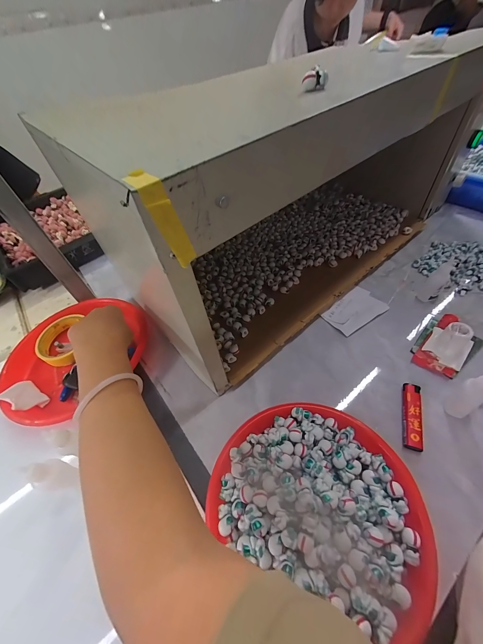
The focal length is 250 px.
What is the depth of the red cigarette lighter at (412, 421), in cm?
30.1
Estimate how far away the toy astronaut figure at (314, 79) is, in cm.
24.2
